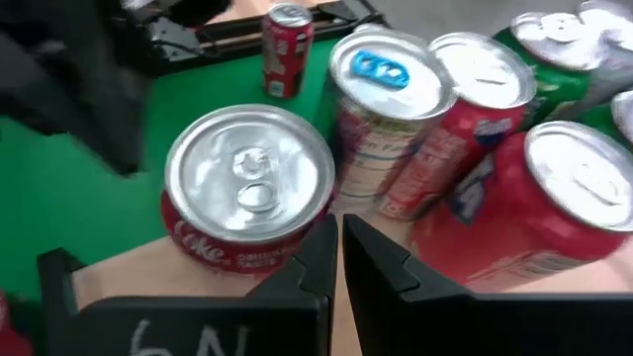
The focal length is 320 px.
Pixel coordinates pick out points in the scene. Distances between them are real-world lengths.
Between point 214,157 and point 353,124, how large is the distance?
53 mm

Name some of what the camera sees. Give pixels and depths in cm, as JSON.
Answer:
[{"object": "can", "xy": [247, 193], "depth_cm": 10.4}]

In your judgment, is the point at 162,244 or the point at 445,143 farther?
the point at 162,244

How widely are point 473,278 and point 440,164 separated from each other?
0.064 m

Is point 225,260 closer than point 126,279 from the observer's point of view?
Yes

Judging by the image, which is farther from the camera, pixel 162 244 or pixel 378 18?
pixel 378 18

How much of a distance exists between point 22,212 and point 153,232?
0.452 ft

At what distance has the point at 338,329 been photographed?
0.661 ft

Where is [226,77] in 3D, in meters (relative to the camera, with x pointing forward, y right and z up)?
(0.489, -0.133, 0.148)

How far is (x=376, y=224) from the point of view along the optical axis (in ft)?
0.787

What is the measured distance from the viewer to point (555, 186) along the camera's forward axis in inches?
5.06

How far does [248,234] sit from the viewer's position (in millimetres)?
98

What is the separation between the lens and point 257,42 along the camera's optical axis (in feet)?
1.715

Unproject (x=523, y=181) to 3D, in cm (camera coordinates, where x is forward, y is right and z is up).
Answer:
(13.3, 8.8, -0.3)

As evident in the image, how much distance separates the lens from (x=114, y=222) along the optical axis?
35.2 cm

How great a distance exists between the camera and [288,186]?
0.355ft

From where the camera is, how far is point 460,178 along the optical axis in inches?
7.23

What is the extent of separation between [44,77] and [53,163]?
1.012 ft
